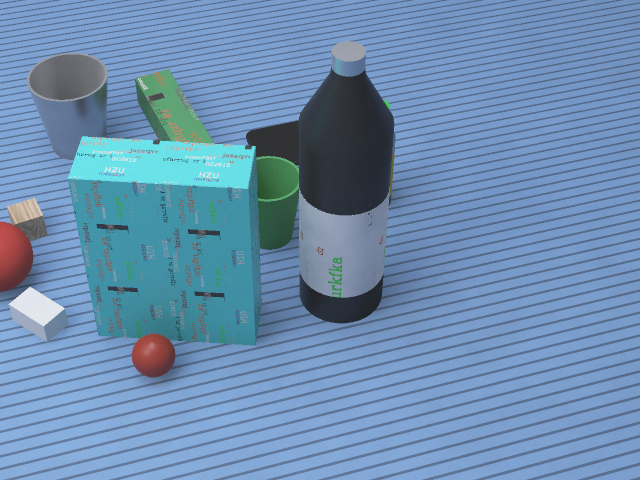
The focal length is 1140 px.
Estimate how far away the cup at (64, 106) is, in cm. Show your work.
Physical span: about 8.2 cm
Endpoints: (40, 116), (106, 90)
Span in the image = sqrt((106 - 40)^2 + (116 - 90)^2) = 71 px
Distance = focal length * physical span / span in the image = 1140 * 8.2 / 71 = 131.7 cm
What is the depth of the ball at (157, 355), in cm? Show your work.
Physical span: about 4.1 cm
Endpoints: (132, 355), (175, 355)
Span in the image = 175 - 132 = 43 px
Distance = focal length * physical span / span in the image = 1140 * 4.1 / 43 = 108.7 cm
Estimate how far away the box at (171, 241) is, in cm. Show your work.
Physical span: about 17.0 cm
Endpoints: (79, 236), (259, 246)
Span in the image = sqrt((259 - 79)^2 + (246 - 236)^2) = 180 px
Distance = focal length * physical span / span in the image = 1140 * 17.0 / 180 = 107.7 cm
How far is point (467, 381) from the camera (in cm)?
113.2
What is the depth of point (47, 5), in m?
1.587
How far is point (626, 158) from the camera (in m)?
1.371
